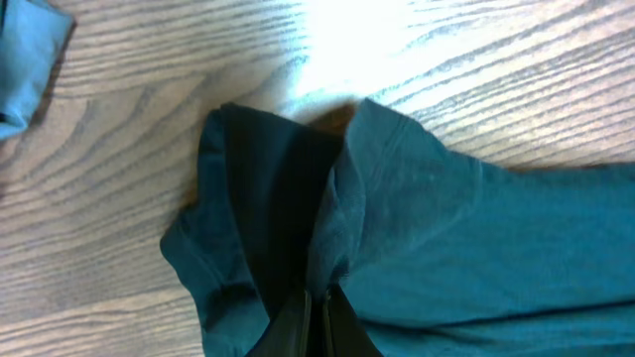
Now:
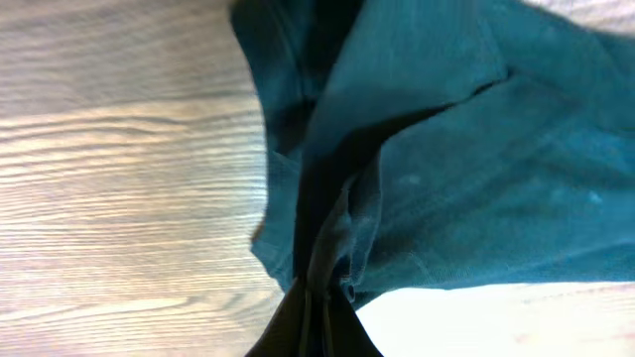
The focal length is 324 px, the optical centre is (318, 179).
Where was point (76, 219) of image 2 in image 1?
out of view
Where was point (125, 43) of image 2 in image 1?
[91, 264]
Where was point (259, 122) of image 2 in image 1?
[192, 303]
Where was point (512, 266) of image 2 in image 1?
out of view
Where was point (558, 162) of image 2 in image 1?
[426, 298]
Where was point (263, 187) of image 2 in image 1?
[202, 352]
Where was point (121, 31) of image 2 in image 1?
[89, 257]
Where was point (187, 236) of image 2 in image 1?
out of view
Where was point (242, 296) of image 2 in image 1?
out of view
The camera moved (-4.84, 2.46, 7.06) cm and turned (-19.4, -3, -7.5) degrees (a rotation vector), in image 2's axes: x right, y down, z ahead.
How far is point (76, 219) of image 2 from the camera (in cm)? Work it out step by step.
In image 1: out of view, so can't triangulate
Estimated depth ≈ 20.2 cm
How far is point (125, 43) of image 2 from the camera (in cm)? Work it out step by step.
In image 1: (91, 264)
Lens distortion: small
Without the rotation = (91, 264) rotated by (19.4, 3, 7.5) degrees = (117, 124)
Disparity in y = 124 − 43 = 81 px
Pixels from centre = 124 − 179 = -55 px
Depth = (focal length × move down − pixels from centre × move ahead) ÷ disparity = (324 × 2.46 − (-55) × 7.06) ÷ 81 = (797.04 − (-388.3)) ÷ 81 = 1185.34 ÷ 81 = 14.6 cm
